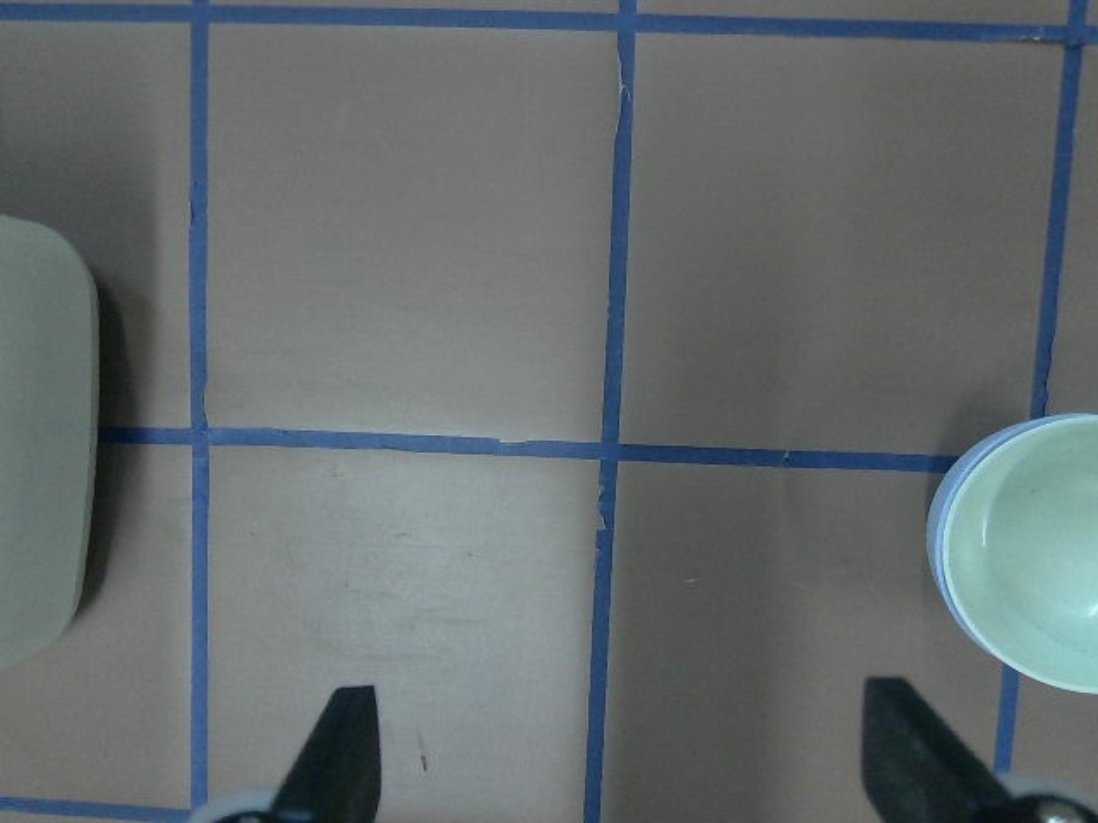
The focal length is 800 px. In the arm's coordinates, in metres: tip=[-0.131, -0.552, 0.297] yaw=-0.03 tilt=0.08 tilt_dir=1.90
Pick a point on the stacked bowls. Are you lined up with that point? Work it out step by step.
Stacked bowls: pixel (1038, 575)
Going straight down, the gripper lands at: (594, 492)
Offset right in the image ≈ 0.249 m
Offset up in the image ≈ -0.051 m
Image right, in the arm's axes = (cos(yaw), sin(yaw)) = (cos(-0.03), sin(-0.03)) = (1.000, -0.030)
Image up, in the arm's axes = (-sin(yaw), cos(yaw)) = (0.030, 1.000)
Move = offset right · image right + offset up · image up = 0.249 · (1.000, -0.030) + (-0.051) · (0.030, 1.000) = (0.247, -0.058) m
New position = tip + move = (-0.131, -0.552) + (0.247, -0.058) = (0.116, -0.610) m
Length of the move = √(0.247² + (-0.058)²) = 0.254 m
Lined up (within 0.02 m)? 0.254 ≥ 0.02, so no
